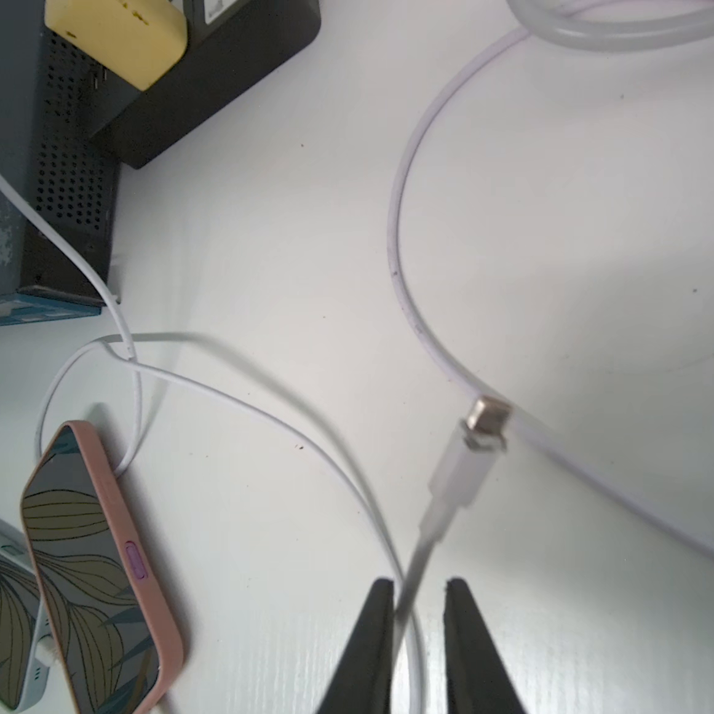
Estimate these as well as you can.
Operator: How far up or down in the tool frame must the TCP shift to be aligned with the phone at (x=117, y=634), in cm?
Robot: The gripper's vertical error to the phone at (x=117, y=634), expressed in its own frame, is 11.2 centimeters down.
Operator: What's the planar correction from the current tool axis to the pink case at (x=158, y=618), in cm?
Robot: Move the gripper 12.2 centimeters to the left and 9.9 centimeters down.
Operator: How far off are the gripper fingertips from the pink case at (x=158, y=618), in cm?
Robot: It measures 16.8 centimeters.
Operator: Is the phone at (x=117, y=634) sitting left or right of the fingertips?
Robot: Left, as far as I can tell.
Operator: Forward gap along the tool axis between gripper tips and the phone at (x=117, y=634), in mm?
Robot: It's 61 millimeters.
